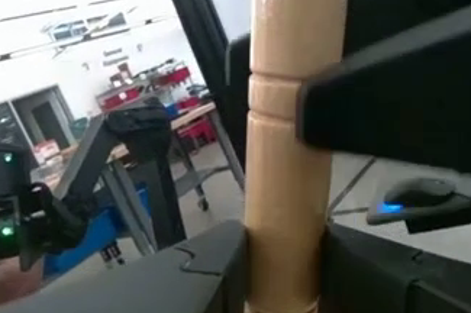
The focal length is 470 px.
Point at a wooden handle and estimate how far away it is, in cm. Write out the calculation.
Position in the image: (280, 261)
Edge pixels: (245, 187), (329, 194)
Apparent size = √((329 − 245)² + (194 − 187)²) = 84 px
Actual size ≈ 1.7 cm
Depth = focal length × actual size / apparent size = 470 × 1.7 / 84 = 9.5 cm
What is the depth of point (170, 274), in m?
0.062
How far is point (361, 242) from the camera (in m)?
0.084
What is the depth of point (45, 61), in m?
4.078
